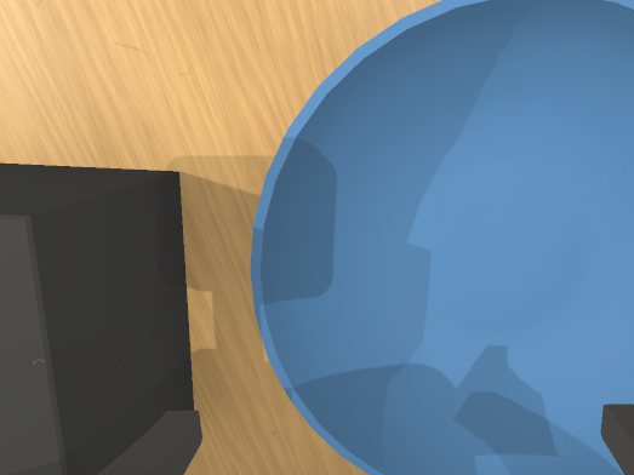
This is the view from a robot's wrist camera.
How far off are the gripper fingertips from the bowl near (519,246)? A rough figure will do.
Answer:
10 centimetres
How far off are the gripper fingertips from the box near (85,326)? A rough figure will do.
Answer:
8 centimetres
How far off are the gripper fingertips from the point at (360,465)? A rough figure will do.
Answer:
6 centimetres
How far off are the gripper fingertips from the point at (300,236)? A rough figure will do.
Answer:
8 centimetres
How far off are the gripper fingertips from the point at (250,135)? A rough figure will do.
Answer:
12 centimetres
